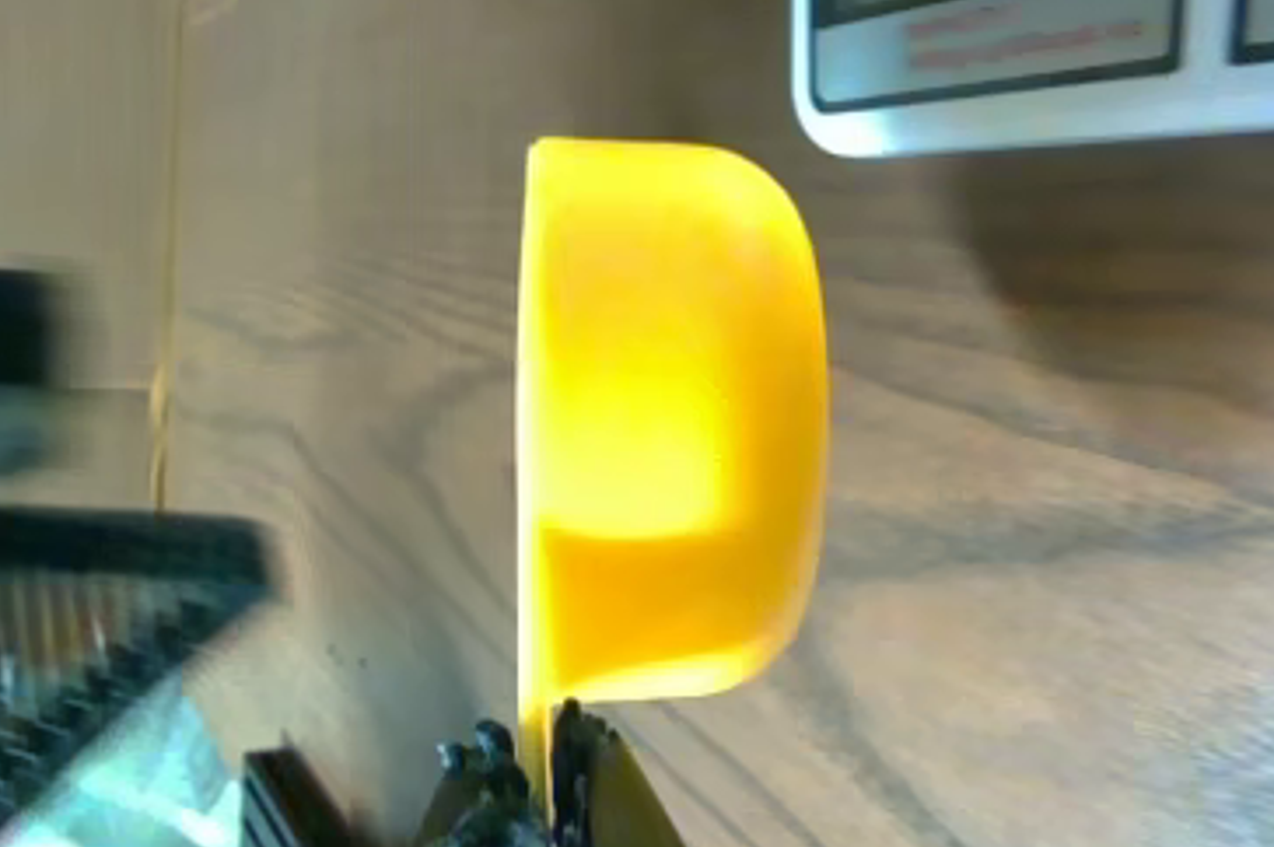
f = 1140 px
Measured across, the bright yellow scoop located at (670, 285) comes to 1.1 inches.
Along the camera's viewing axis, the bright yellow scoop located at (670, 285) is 4.1 inches out.
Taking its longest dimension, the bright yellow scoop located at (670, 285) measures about 2.1 inches.
